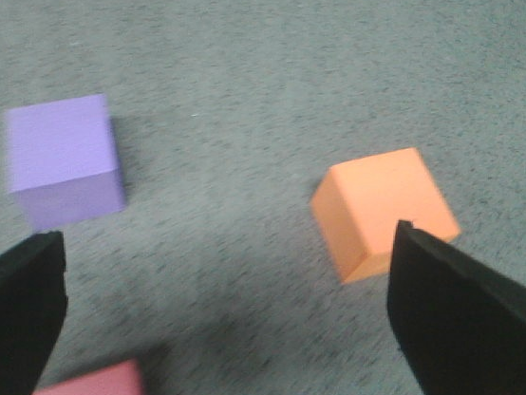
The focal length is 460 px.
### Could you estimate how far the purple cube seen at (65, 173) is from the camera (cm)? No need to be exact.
28 cm

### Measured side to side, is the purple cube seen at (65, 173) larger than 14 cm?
no

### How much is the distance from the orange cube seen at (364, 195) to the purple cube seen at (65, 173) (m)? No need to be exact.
0.18 m

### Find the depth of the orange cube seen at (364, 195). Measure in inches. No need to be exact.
11 in

